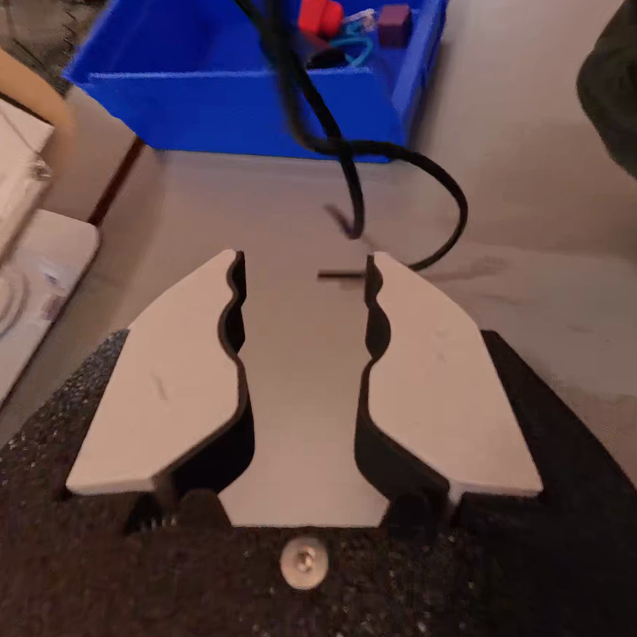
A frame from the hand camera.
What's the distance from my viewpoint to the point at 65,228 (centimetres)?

40.4 cm

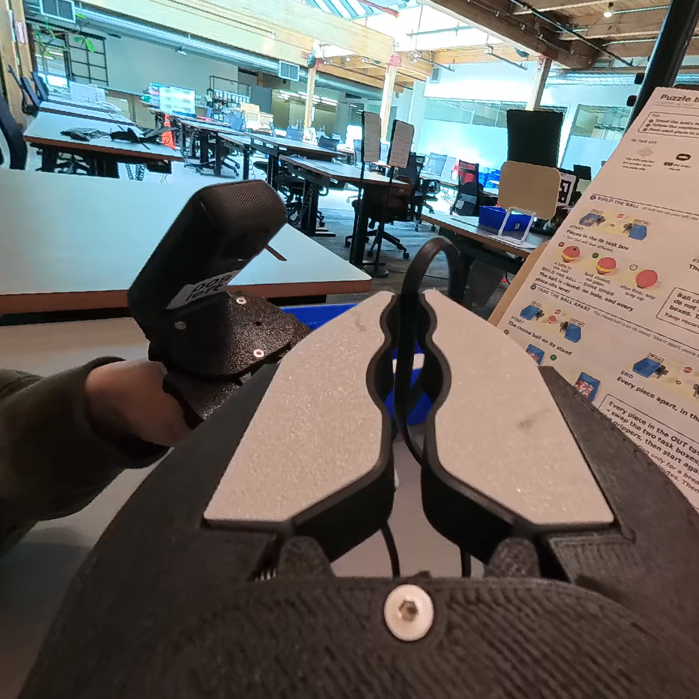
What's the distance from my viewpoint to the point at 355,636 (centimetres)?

5.1 cm

